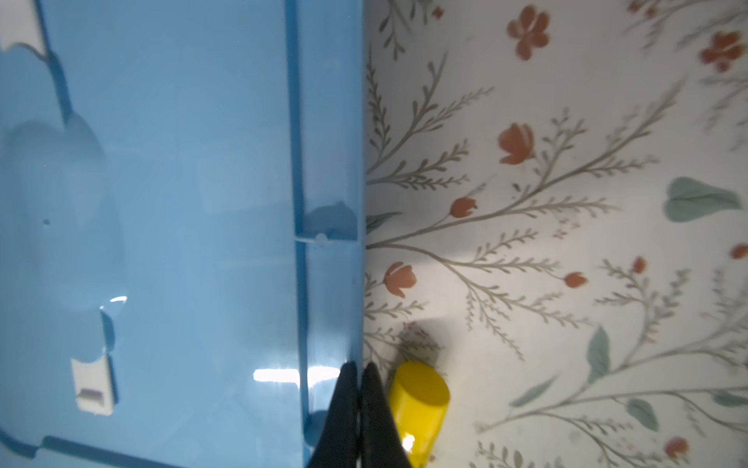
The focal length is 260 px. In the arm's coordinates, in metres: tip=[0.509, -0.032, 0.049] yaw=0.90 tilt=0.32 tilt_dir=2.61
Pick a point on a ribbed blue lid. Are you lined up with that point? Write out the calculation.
Ribbed blue lid: at (182, 203)
Going straight down, the gripper lands at: (360, 326)
Offset right in the picture ≈ -0.067 m
Offset up in the picture ≈ 0.058 m
Picture right, in the arm's axes = (cos(yaw), sin(yaw)) = (cos(0.90), sin(0.90)) = (0.622, 0.783)
Picture up, in the arm's axes = (-sin(yaw), cos(yaw)) = (-0.783, 0.622)
Move = offset right · picture right + offset up · picture up = -0.067 · (0.622, 0.783) + 0.058 · (-0.783, 0.622) = (-0.087, -0.016) m
Target = tip + move = (0.509, -0.032) + (-0.087, -0.016) = (0.422, -0.048) m
Distance to move = √((-0.087)² + (-0.016)²) = 0.088 m
Lined up (within 0.02 m)? 0.088 ≥ 0.02, so no
